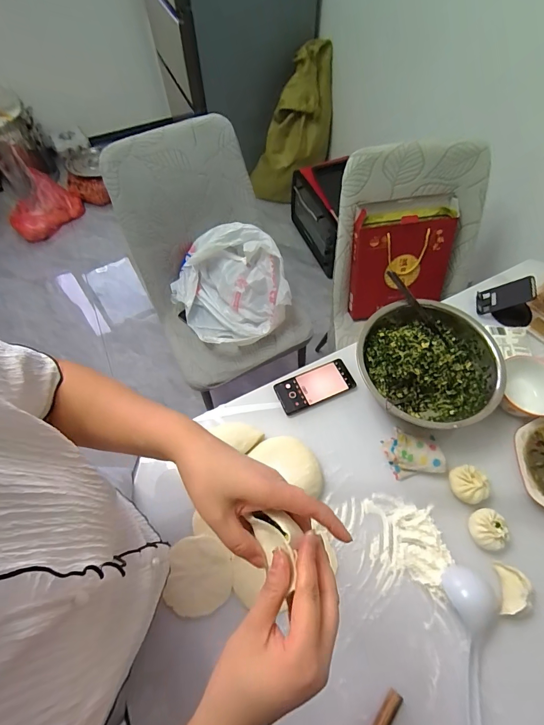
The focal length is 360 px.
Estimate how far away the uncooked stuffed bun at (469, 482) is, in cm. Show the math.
Opposite edges: (449, 485), (490, 485)
Real size across the line of sight ≈ 7.2 cm
Apparent size = 490 - 449 = 41 px
Distance from the camera = focal length × real size / apparent size = 360 × 7.2 / 41 = 63.2 cm
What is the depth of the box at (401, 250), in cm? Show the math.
Opposite edges: (368, 204), (368, 318)
Real size across the line of sight ≈ 33.6 cm
Apparent size = 318 - 204 = 114 px
Distance from the camera = focal length × real size / apparent size = 360 × 33.6 / 114 = 106.1 cm
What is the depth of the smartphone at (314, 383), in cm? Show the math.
Opposite edges: (279, 401), (349, 372)
Real size across the line of sight ≈ 15.7 cm
Apparent size = √((349 - 279)² + (401 - 372)²) = 76 px
Distance from the camera = focal length × real size / apparent size = 360 × 15.7 / 76 = 74.4 cm
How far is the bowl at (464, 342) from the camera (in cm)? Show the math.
Opposite edges: (357, 363), (504, 363)
Real size across the line of sight ≈ 28.9 cm
Apparent size = 504 - 357 = 147 px
Distance from the camera = focal length × real size / apparent size = 360 × 28.9 / 147 = 70.8 cm
